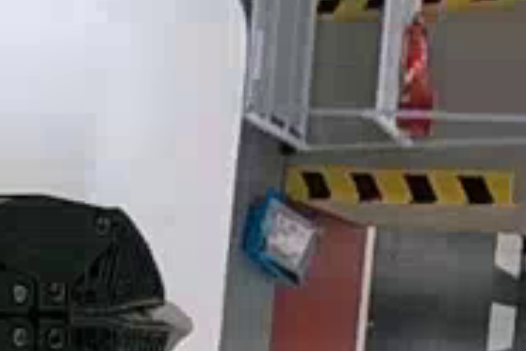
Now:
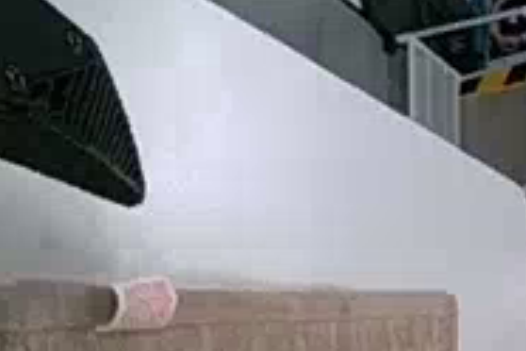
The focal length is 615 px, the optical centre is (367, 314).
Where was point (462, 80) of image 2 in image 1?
out of view
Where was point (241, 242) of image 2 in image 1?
out of view
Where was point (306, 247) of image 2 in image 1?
out of view
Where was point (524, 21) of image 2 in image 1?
out of view
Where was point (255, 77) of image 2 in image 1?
out of view
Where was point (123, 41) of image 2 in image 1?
out of view
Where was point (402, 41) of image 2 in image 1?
out of view
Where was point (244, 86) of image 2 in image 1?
out of view
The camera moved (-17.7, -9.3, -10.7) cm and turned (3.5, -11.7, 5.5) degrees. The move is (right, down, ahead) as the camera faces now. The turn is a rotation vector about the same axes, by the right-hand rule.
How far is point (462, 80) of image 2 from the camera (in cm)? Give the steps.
Match in image 1: out of view, so can't triangulate
Depth by eye ≈ 228.3 cm
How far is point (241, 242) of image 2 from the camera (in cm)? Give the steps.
Match in image 1: out of view, so can't triangulate
Depth by eye ≈ 28.5 cm
